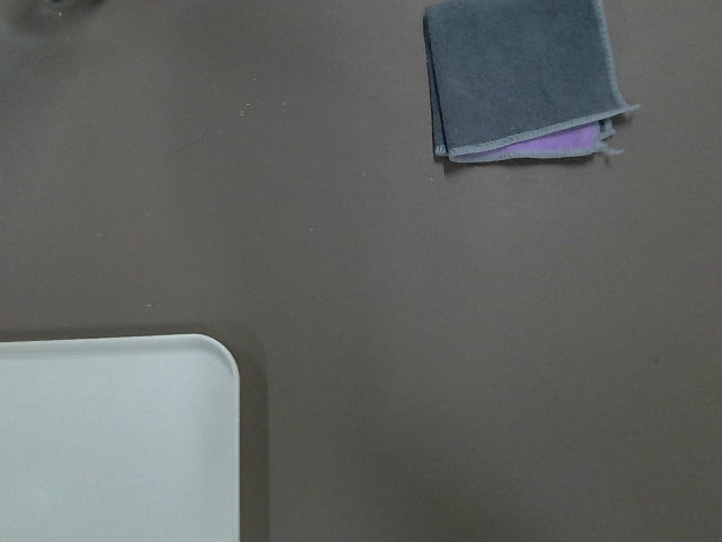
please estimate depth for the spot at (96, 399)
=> That's 383 millimeters.
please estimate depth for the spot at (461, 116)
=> That's 369 millimeters.
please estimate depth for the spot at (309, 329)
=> That's 373 millimeters.
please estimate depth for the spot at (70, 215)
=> That's 409 millimeters.
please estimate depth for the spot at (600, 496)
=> That's 334 millimeters.
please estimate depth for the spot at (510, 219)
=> That's 367 millimeters.
